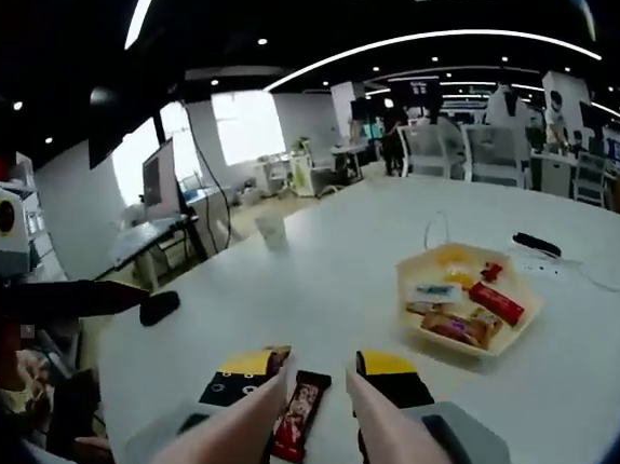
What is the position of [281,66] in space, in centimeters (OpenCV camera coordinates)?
(-58.9, -331.2, 365.9)

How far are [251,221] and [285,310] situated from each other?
3.22 metres

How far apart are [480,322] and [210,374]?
12.82 inches

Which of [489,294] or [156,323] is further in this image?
[156,323]

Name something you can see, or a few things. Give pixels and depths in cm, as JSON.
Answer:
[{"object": "container", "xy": [466, 302], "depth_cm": 22.6}, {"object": "red snack bar", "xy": [296, 413], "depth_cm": 15.6}]

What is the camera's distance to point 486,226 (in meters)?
0.40

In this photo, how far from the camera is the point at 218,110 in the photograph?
4192 mm

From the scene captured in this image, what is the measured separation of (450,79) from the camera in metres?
4.13

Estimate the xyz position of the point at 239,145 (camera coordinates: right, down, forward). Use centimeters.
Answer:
(-156.4, -193.6, 464.8)

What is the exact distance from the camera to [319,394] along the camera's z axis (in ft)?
0.57

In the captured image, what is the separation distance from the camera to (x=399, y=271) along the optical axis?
297mm

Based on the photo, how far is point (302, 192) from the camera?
403.1cm

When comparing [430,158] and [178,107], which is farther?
[178,107]

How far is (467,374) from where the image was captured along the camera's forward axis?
0.15 metres

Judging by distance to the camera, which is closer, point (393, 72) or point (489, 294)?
point (489, 294)

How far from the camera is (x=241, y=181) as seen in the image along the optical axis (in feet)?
15.76

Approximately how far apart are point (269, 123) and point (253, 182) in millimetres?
1574

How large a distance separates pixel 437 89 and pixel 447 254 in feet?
8.45
